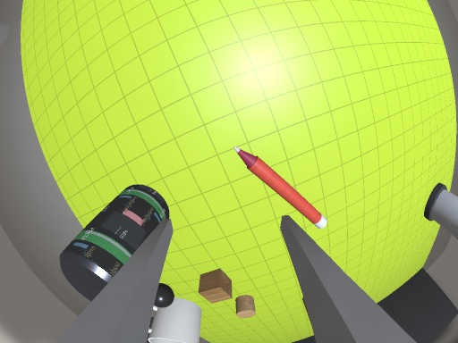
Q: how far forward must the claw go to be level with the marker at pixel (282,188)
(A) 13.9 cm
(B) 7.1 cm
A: B
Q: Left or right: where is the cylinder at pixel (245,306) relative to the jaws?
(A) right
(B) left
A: A
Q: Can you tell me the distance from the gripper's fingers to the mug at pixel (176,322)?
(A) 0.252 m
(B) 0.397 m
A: A
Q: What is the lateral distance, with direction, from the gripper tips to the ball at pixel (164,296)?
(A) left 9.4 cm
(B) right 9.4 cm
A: A
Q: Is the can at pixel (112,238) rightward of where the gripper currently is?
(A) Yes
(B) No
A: B
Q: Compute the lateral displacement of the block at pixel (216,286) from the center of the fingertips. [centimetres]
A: left 1.4 cm
